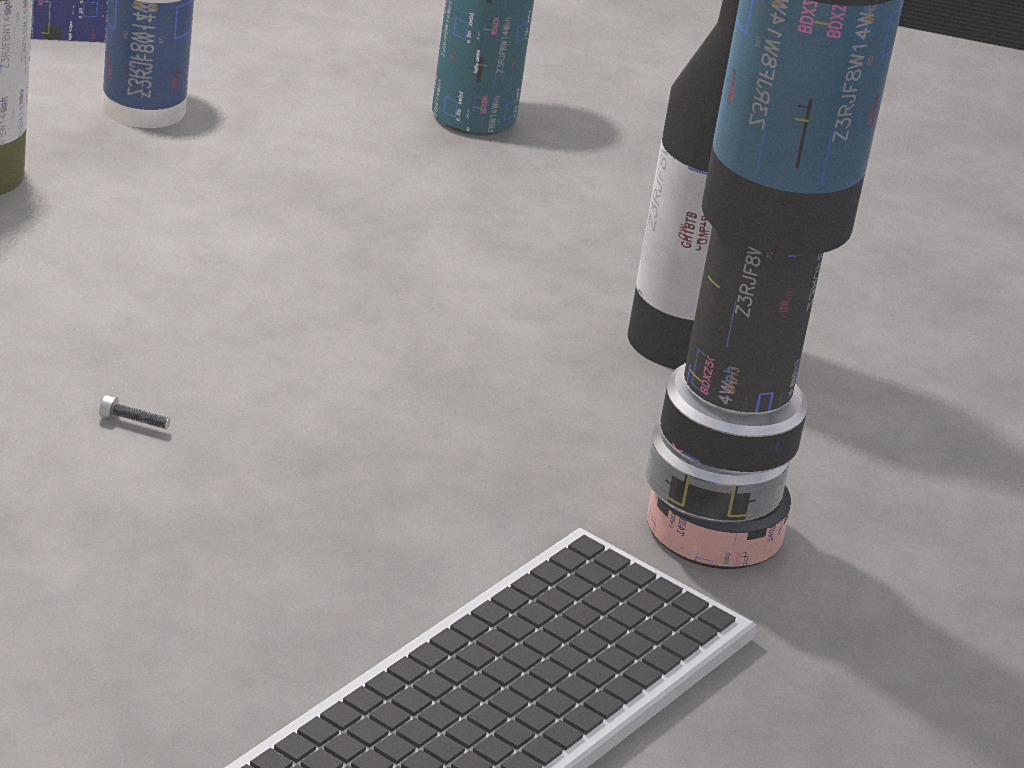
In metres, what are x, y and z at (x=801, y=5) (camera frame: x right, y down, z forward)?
(0.155, -0.203, 1.572)

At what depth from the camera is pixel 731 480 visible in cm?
174.0

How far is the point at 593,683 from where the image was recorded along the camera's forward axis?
1644 mm

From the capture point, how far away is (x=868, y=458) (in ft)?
6.252

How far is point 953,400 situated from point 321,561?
0.488 meters

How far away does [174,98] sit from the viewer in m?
2.154

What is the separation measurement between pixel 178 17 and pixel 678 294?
444 millimetres

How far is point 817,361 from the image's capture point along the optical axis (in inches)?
78.74

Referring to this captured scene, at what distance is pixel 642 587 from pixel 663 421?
103 millimetres

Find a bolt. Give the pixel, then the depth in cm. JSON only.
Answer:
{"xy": [124, 411], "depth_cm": 182.3}

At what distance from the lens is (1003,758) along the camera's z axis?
1661 millimetres

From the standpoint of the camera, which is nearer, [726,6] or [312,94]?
[726,6]

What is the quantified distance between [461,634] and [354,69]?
730mm

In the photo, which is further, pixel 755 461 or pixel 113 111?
pixel 113 111

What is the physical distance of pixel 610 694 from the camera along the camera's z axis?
1.639 metres

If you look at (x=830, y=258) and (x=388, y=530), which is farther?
(x=830, y=258)

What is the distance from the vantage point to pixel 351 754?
1564 millimetres

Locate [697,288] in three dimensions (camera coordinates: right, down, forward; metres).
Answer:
(0.122, -0.063, 1.933)
